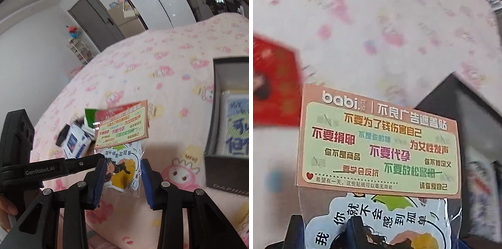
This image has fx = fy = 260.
How much distance separates the camera from pixel (299, 224)? Measure in cm. -> 10.5 centimetres
Now find how far pixel (477, 99) is from the sticker pack at (378, 200). Measure in cm. -> 31.1 centimetres
Compute the depth of the sticker pack at (378, 200) in camera coordinates. Measure in cm. -> 13.7 centimetres
For my depth test, please say which of pixel (428, 144) and pixel (294, 109) is the farther object. -> pixel (294, 109)
the camera and pixel (427, 131) more than 34 centimetres apart? Answer yes or no. -> no
